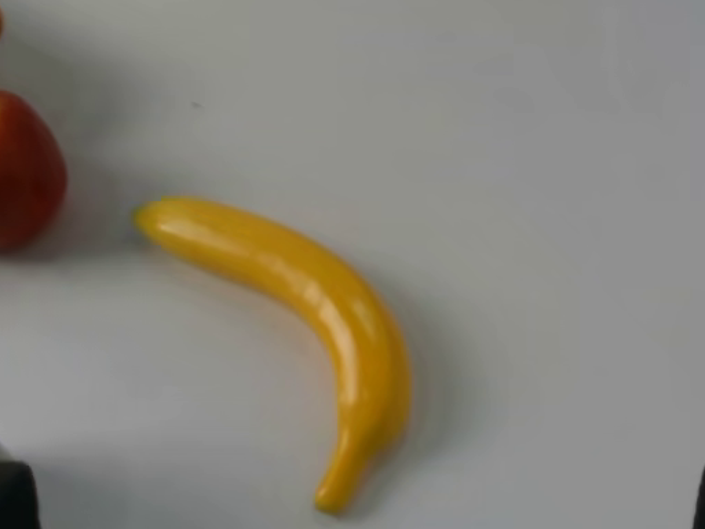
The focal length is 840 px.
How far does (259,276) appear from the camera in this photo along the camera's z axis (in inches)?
16.58

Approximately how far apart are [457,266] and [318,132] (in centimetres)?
12.3

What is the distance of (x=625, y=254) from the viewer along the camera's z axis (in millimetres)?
448

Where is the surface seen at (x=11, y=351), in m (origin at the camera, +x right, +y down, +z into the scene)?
(-0.172, 0.044, 0.423)

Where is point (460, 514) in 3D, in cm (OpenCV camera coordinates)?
(4.8, 11.1, 37.5)

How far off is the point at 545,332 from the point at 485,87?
0.171m

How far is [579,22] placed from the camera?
0.546 m

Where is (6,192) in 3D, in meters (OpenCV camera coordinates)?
(-0.174, -0.036, 0.422)

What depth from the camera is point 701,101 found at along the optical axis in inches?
19.94

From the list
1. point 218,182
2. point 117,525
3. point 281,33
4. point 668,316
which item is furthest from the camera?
point 281,33

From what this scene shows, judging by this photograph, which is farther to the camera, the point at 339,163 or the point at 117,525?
the point at 339,163

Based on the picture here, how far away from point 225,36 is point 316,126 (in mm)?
100

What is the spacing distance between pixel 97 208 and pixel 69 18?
0.164 meters

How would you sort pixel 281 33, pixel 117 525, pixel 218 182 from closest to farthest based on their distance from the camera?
pixel 117 525 → pixel 218 182 → pixel 281 33

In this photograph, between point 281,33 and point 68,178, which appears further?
point 281,33

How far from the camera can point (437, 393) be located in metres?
0.406

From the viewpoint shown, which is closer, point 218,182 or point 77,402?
point 77,402

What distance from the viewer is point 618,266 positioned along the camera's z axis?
0.444 meters

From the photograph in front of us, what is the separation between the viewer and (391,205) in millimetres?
469

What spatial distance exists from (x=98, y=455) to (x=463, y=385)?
6.94 inches

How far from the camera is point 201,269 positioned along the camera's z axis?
1.470ft

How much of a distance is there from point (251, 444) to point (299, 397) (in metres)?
0.032

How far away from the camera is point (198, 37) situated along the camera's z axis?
54.7cm
